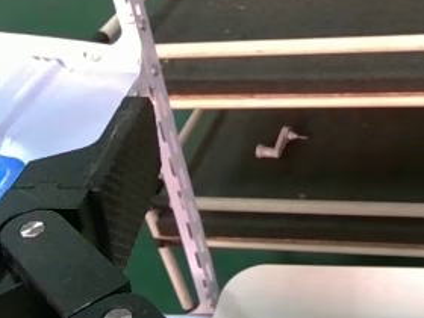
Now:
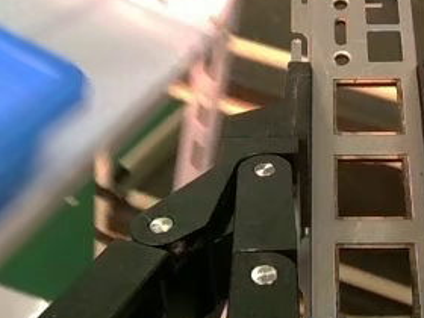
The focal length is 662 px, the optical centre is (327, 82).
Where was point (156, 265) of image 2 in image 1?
on the gripper
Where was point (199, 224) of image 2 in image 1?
on the gripper
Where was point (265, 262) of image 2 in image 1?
on the gripper
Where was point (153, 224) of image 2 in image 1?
on the gripper
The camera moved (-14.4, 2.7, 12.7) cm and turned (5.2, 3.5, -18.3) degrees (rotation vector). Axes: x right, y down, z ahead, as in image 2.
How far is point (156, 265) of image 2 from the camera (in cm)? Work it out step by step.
Same point in image 1: it moves with the camera, so can't triangulate
Depth by eye ≈ 9.8 cm
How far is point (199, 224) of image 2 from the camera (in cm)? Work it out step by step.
Same point in image 1: it moves with the camera, so can't triangulate
Depth by eye ≈ 10.7 cm
